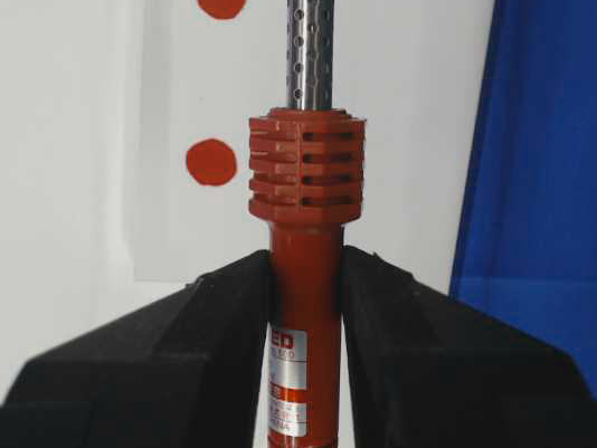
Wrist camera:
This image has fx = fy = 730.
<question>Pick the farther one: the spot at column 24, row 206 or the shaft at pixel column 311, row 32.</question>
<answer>The spot at column 24, row 206, by depth.</answer>
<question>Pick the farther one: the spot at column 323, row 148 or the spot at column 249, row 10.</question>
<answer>The spot at column 249, row 10, by depth.</answer>
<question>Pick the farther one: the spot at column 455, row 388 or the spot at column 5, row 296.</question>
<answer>The spot at column 5, row 296, by depth.</answer>
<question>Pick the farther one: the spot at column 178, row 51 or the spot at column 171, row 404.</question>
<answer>The spot at column 178, row 51, by depth.</answer>
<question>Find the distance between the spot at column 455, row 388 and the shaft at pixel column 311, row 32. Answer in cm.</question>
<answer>I'd say 8.9 cm.</answer>
